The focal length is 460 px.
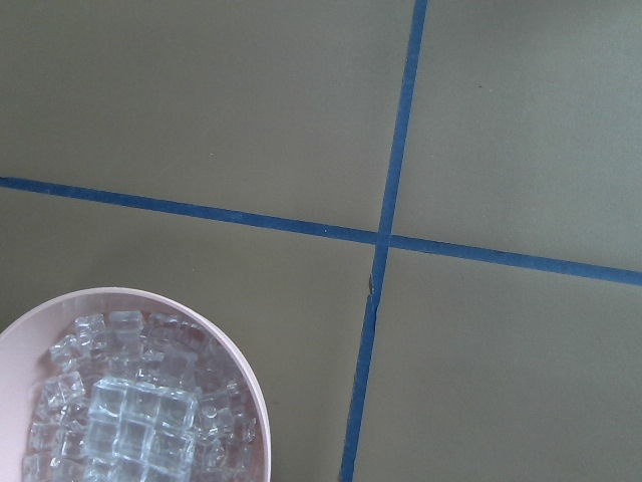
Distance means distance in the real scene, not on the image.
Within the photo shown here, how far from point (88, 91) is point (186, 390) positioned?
0.274 meters

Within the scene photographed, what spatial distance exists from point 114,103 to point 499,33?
1.084ft

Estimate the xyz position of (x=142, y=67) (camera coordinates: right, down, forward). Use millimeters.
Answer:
(-157, -150, 406)

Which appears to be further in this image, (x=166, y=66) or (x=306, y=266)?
(x=166, y=66)

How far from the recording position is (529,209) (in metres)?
0.361

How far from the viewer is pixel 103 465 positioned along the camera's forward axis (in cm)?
31.5

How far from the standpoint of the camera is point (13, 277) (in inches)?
15.62

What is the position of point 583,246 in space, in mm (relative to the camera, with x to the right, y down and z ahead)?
(200, 5, 355)

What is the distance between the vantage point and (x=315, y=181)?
1.247 ft

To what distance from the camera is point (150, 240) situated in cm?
38.8

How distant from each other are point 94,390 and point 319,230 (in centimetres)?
19.8

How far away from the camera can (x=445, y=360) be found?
1.165 feet

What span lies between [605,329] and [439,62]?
24.4cm

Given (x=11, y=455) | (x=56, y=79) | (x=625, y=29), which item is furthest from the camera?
(x=56, y=79)

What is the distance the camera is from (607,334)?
0.346m

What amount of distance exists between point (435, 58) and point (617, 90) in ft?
0.472

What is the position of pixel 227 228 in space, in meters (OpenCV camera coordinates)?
(-0.078, -0.009, 0.383)

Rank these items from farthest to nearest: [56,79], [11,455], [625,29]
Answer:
1. [56,79]
2. [625,29]
3. [11,455]

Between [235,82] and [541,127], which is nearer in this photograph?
[541,127]

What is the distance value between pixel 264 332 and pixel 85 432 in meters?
0.141

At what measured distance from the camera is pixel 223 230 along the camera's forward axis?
1.256ft

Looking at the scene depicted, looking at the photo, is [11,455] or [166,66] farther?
[166,66]

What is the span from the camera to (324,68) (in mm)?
390
